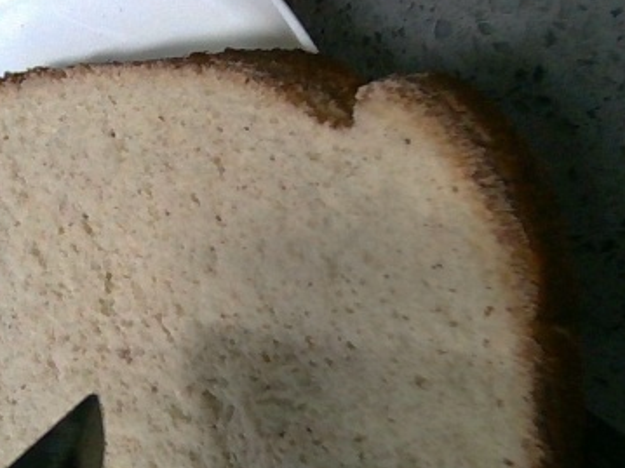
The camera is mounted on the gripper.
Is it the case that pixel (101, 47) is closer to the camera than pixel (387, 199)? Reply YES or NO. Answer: NO
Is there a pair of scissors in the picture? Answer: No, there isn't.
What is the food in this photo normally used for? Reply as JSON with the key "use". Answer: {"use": "eating, such as in sandwiches or as toast"}
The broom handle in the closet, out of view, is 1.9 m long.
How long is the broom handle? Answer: The broom handle is 1.9 m long.
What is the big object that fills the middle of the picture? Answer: A slice of bread.
